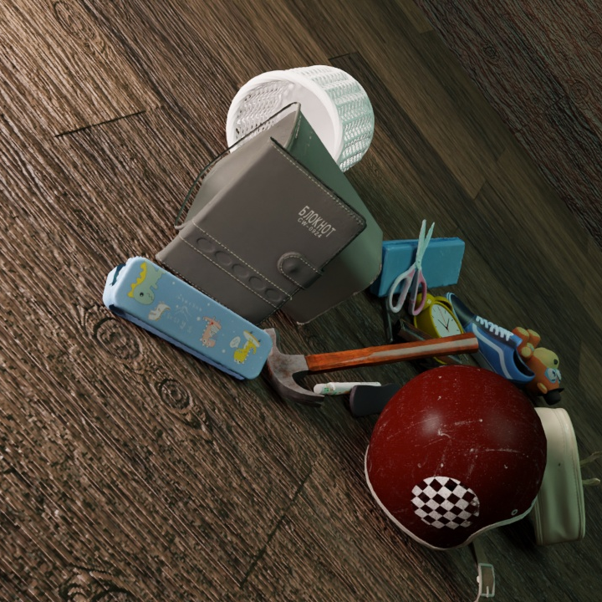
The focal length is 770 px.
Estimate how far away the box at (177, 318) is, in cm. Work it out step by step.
Edges: (107, 273), (267, 359)
Physical size across the line of sight ≈ 20.7 cm
Apparent size = sqrt((267 - 107)^2 + (359 - 273)^2) = 182 px
Depth = focal length * physical size / apparent size = 770 * 20.7 / 182 = 87.6 cm
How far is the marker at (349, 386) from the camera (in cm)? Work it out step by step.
Edges: (313, 386), (379, 386)
Physical size across the line of sight ≈ 9.4 cm
Apparent size = 379 - 313 = 66 px
Depth = focal length * physical size / apparent size = 770 * 9.4 / 66 = 109.7 cm
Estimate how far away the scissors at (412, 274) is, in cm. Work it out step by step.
Edges: (424, 219), (412, 315)
Physical size across the line of sight ≈ 16.5 cm
Apparent size = sqrt((424 - 412)^2 + (315 - 219)^2) = 97 px
Depth = focal length * physical size / apparent size = 770 * 16.5 / 97 = 131.0 cm
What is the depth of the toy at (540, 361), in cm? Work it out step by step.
Edges: (532, 330), (549, 405)
Physical size across the line of sight ≈ 16.4 cm
Apparent size = sqrt((549 - 532)^2 + (405 - 330)^2) = 77 px
Depth = focal length * physical size / apparent size = 770 * 16.4 / 77 = 164.0 cm
